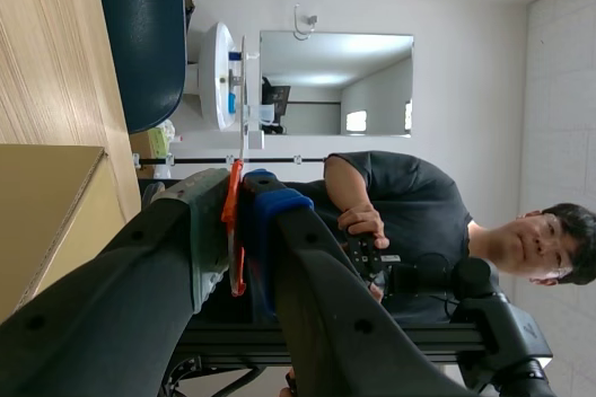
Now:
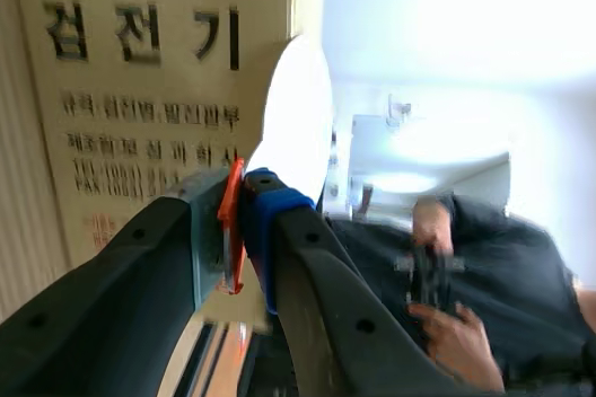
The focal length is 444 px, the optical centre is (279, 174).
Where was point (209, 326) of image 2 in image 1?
hidden
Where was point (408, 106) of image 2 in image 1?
[313, 18]
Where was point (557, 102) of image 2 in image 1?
[454, 5]
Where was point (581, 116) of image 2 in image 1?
[476, 19]
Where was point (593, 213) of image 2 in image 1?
[483, 112]
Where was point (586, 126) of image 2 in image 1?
[480, 29]
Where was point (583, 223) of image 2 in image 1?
[474, 122]
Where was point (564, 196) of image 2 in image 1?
[460, 98]
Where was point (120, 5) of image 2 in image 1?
out of view
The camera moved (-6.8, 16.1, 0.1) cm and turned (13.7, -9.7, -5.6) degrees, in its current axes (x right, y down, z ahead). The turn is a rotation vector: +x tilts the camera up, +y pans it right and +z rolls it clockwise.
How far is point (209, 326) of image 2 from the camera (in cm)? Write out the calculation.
In image 1: hidden, so can't triangulate
Depth by eye ≈ 47.1 cm
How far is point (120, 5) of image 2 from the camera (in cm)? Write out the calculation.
In image 1: out of view, so can't triangulate
Depth by eye ≈ 14.3 cm
